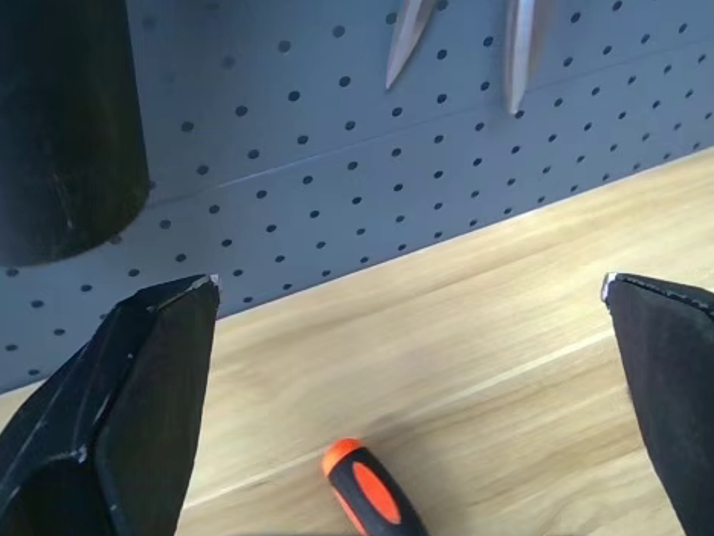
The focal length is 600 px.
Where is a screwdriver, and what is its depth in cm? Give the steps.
Pixel: (377, 507)
Endpoints: (359, 530), (405, 496)
Apparent size = √((405 - 359)² + (530 - 496)²) = 57 px
Physical size ≈ 2.4 cm
Depth = focal length · physical size / apparent size = 600 · 2.4 / 57 = 25.3 cm
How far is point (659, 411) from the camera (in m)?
0.089
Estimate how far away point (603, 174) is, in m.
0.386
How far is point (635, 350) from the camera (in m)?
0.097
